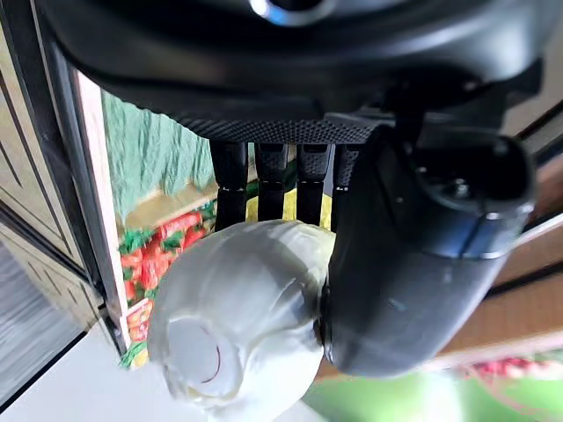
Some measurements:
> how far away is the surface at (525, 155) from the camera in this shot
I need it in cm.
It's about 4.7 centimetres away.
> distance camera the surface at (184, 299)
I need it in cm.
The camera is 9.1 centimetres from the surface at (184, 299).
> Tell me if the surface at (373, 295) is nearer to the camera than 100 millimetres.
Yes.
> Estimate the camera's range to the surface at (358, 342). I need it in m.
Close to 0.074 metres.
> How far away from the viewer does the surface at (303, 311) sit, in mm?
Approximately 86 millimetres.
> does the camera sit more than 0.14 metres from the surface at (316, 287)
No.
